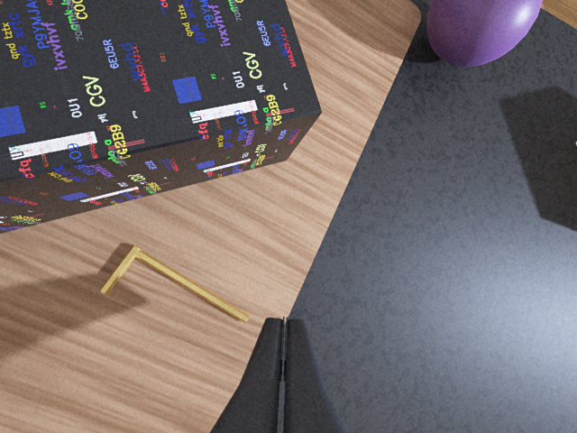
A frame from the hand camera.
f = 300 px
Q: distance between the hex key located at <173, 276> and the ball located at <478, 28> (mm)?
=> About 203 millimetres.
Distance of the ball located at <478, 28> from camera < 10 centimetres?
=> no
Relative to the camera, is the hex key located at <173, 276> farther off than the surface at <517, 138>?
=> no
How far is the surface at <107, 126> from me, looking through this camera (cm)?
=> Close to 9 centimetres.
